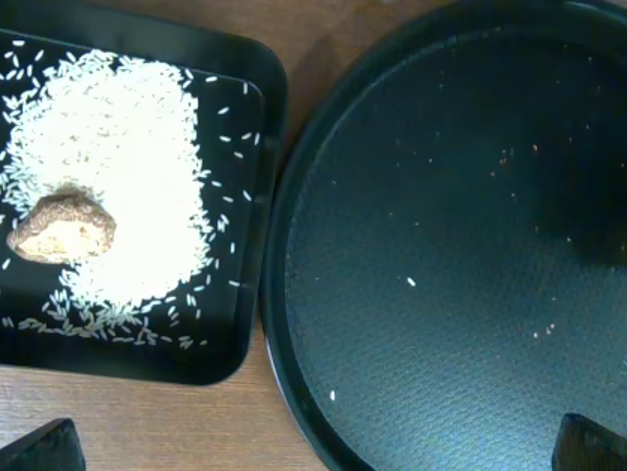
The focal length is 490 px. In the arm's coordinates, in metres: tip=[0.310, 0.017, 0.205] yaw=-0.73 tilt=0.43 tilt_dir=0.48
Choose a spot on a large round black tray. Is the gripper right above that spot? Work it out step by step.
Large round black tray: pixel (471, 300)
Spot straight below the gripper: (268, 308)
Gap right in the picture ≈ 0.138 m
Gap up in the picture ≈ 0.002 m
Picture right, in the arm's axes = (cos(yaw), sin(yaw)) = (cos(-0.73), sin(-0.73)) = (0.745, -0.667)
Picture up, in the arm's axes = (-sin(yaw), cos(yaw)) = (0.667, 0.745)
Move = gap right × picture right + gap up × picture up = 0.138 × (0.745, -0.667) + 0.002 × (0.667, 0.745) = (0.104, -0.091) m
New position = tip + move = (0.310, 0.017) + (0.104, -0.091) = (0.414, -0.074) m
Length of the move = √(0.104² + (-0.091)²) = 0.138 m
Lined up (within 0.02 m)? 0.138 ≥ 0.02, so no
